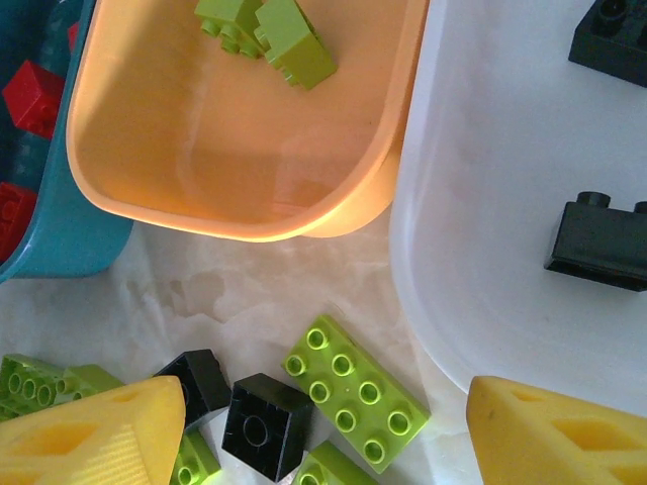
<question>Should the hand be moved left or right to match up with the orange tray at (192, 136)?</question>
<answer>Left.</answer>
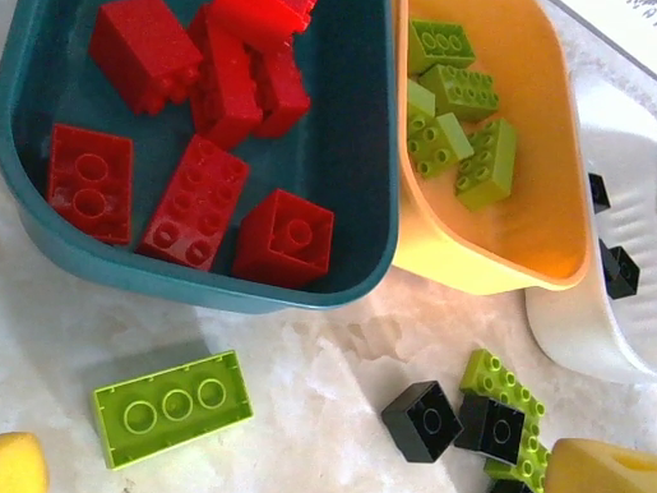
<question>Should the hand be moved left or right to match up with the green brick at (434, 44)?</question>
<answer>Right.</answer>
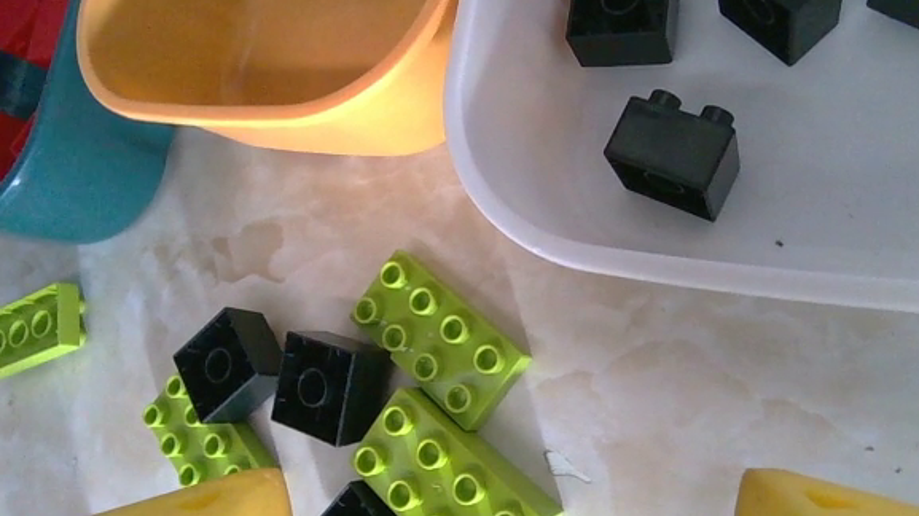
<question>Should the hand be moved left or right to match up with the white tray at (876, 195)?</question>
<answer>Right.</answer>
